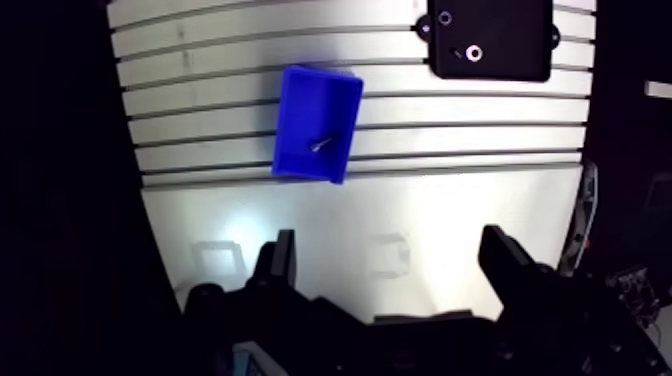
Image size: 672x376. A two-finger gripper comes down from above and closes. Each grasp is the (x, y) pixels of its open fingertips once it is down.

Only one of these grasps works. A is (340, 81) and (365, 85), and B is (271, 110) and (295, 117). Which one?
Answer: B

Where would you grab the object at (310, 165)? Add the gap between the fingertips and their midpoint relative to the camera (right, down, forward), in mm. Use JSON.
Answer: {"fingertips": [[337, 130], [358, 133]], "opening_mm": 30, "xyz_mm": [37, -84, 536]}

